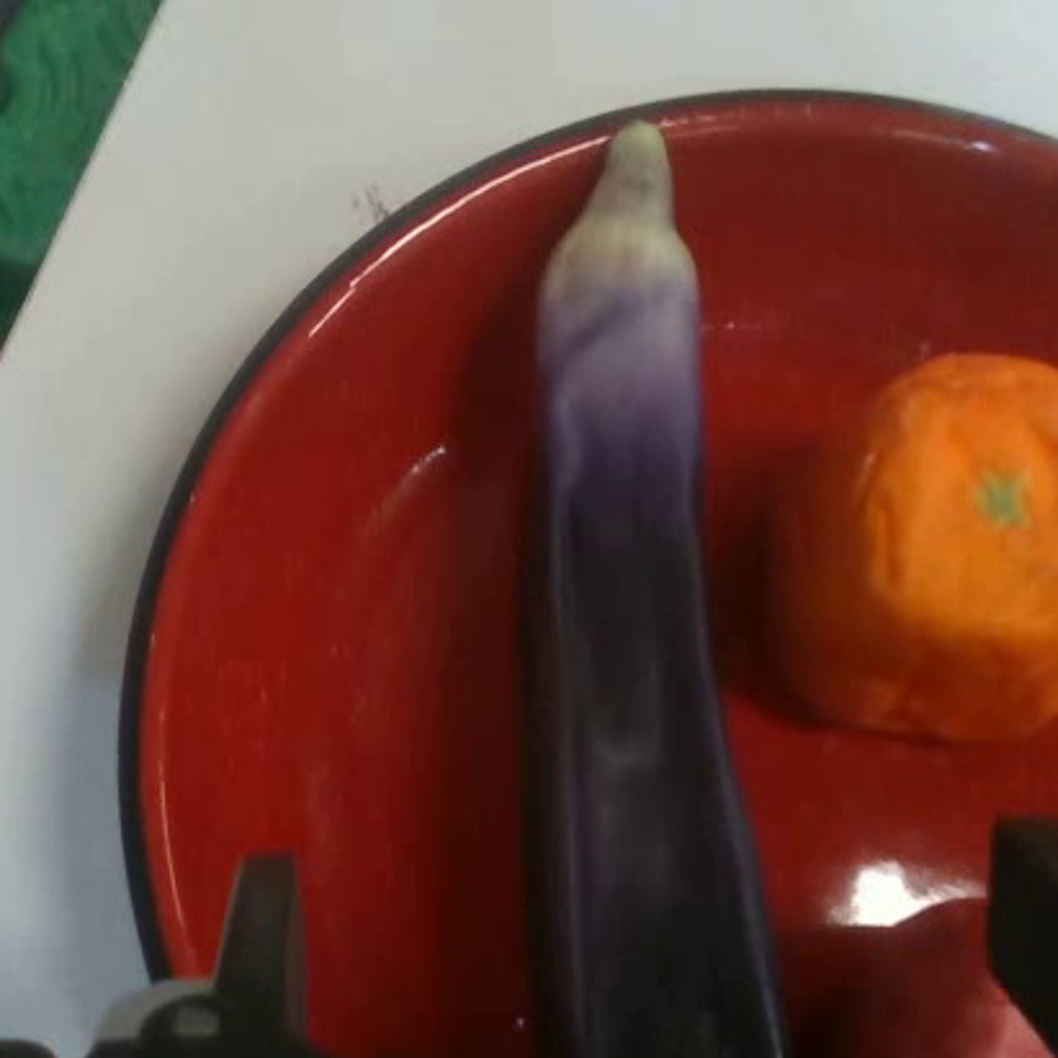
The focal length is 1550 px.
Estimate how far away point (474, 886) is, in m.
0.280
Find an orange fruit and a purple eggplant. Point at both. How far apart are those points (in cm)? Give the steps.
Orange fruit: pixel (969, 547), depth ≈ 25.0 cm
Purple eggplant: pixel (639, 773), depth ≈ 25.1 cm
Gap in the image plane ≈ 6.4 cm
Depth gap = 25.1 - 25.0 = 0.1 cm
Distance = √(gap in the image plane² + depth gap²) = √(6.4² + 0.1²) = 6.4 cm
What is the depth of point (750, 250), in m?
0.305
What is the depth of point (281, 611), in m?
0.283
